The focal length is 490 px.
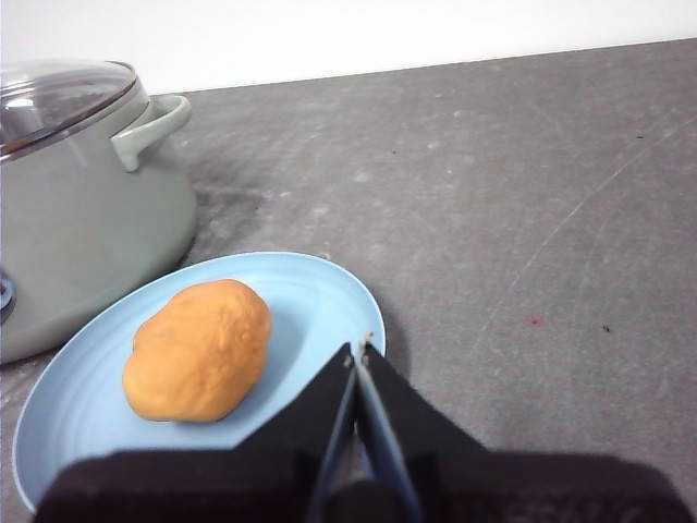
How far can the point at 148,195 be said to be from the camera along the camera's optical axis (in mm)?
343

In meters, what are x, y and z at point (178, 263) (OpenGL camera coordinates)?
(-0.149, -0.003, -0.409)

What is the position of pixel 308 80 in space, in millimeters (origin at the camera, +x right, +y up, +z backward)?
(-77, 284, -777)

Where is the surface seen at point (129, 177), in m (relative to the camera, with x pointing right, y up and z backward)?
(-0.151, 0.055, -0.326)

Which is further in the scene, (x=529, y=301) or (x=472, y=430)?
(x=529, y=301)

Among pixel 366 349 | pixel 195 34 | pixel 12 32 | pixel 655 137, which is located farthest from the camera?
pixel 12 32

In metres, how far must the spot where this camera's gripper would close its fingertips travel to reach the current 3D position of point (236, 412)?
0.157

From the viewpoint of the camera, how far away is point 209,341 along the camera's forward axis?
241mm

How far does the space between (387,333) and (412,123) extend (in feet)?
1.082

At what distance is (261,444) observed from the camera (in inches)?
3.14

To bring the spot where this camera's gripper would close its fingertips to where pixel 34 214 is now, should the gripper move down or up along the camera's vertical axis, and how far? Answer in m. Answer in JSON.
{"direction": "up", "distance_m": 0.052}

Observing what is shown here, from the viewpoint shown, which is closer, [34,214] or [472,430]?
[472,430]

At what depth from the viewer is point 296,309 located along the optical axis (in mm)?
326

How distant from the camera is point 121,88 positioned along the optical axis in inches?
13.01

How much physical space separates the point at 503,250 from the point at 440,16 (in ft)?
1.521

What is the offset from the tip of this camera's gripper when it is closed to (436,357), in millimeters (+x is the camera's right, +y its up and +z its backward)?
(45, -30, -145)

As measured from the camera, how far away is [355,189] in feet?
1.509

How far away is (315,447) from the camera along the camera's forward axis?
79 millimetres

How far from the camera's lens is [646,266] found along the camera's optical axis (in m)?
0.305

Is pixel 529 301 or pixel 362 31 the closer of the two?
pixel 529 301

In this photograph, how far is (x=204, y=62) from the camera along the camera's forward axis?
2.628 feet

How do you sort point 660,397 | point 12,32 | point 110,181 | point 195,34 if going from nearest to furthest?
point 660,397 < point 110,181 < point 195,34 < point 12,32

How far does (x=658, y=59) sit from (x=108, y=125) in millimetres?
595

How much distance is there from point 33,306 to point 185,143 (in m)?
0.386

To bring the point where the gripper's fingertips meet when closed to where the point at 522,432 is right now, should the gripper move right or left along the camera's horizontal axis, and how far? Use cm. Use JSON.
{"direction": "right", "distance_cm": 7.8}

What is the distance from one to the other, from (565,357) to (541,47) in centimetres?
54.5

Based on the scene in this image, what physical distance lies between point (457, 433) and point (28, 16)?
3.336 feet
